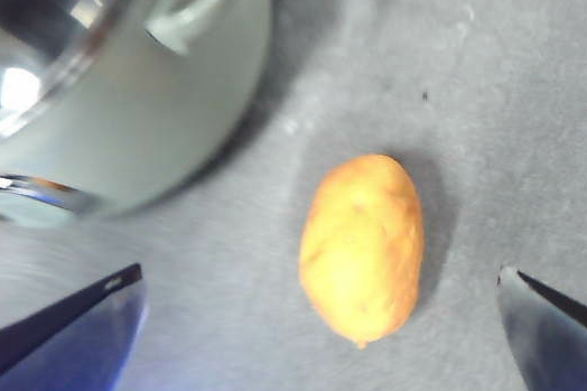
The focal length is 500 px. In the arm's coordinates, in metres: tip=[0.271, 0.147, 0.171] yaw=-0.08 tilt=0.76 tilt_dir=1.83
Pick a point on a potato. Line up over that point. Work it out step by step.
Potato: at (362, 247)
Where the gripper would land: (393, 312)
Offset right in the image ≈ -0.011 m
Offset up in the image ≈ 0.028 m
Image right, in the arm's axes = (cos(yaw), sin(yaw)) = (cos(-0.08), sin(-0.08)) = (0.997, -0.080)
Image up, in the arm's axes = (-sin(yaw), cos(yaw)) = (0.080, 0.997)
Move = offset right * image right + offset up * image up = -0.011 * (0.997, -0.080) + 0.028 * (0.080, 0.997) = (-0.009, 0.029) m
Goal = tip + move = (0.271, 0.147) + (-0.009, 0.029) = (0.262, 0.176) m
Length of the move = sqrt((-0.009)^2 + 0.029^2) = 0.030 m
Lined up before moving (within 0.02 m)? 0.030 >= 0.02, so no
